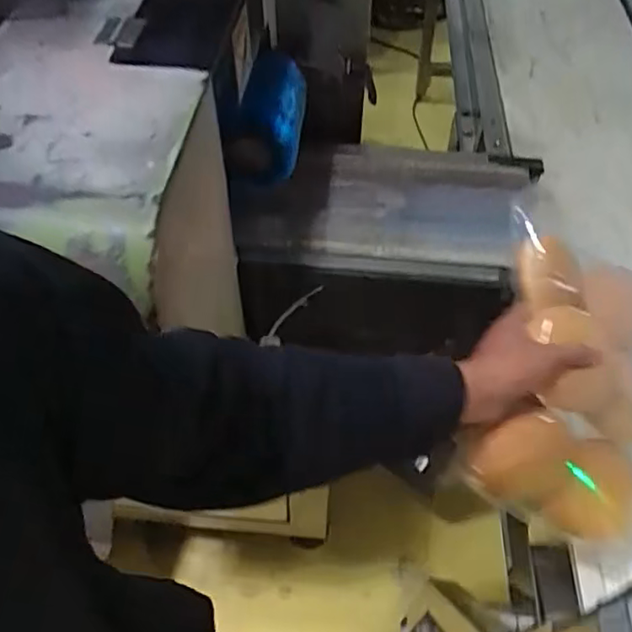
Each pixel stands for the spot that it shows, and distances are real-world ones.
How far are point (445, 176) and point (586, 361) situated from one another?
452 millimetres

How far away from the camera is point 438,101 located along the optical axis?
7.684 ft

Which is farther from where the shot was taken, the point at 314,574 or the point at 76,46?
the point at 314,574

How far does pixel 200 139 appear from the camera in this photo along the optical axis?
59.5 cm

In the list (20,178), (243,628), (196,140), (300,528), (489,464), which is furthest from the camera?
(243,628)

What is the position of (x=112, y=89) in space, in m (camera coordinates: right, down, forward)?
(-0.184, -0.205, 0.557)

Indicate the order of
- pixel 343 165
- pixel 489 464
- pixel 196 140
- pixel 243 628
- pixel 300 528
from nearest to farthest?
pixel 489 464 → pixel 196 140 → pixel 343 165 → pixel 300 528 → pixel 243 628

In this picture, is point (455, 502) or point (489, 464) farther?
point (455, 502)

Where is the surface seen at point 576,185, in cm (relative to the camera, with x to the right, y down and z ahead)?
(45.5, -22.7, 107.4)

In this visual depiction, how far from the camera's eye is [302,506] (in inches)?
47.23

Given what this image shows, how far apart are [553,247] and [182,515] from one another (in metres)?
0.953

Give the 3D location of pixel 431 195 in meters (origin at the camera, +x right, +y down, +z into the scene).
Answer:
(0.164, -0.172, 0.880)

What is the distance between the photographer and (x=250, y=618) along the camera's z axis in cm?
135.5

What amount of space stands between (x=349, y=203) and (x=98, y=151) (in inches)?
16.68

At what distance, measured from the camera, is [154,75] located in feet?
1.840

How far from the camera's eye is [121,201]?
1.519 ft

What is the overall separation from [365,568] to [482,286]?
2.858ft

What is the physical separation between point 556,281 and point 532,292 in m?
0.024

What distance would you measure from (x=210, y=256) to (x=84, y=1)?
293 mm

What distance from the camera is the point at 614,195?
3.460ft

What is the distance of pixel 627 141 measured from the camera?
3.344ft

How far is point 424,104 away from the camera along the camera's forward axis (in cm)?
235.7

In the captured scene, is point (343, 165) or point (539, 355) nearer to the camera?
point (539, 355)
